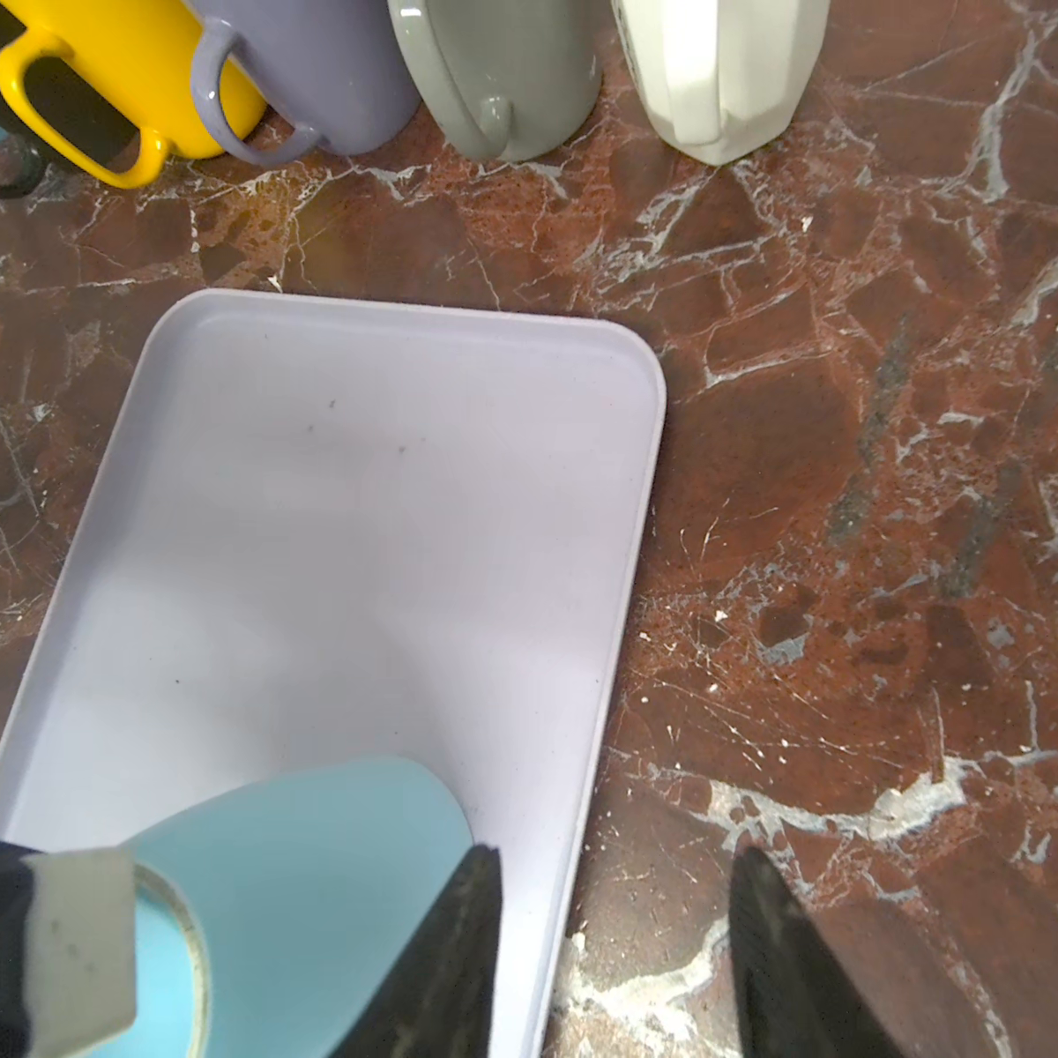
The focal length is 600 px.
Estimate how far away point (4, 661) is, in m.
0.298
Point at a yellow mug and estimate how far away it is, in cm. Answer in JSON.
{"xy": [126, 41], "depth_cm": 27.2}
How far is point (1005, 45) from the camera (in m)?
0.247
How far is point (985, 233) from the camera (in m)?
0.232
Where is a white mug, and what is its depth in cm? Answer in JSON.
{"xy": [719, 56], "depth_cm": 20.3}
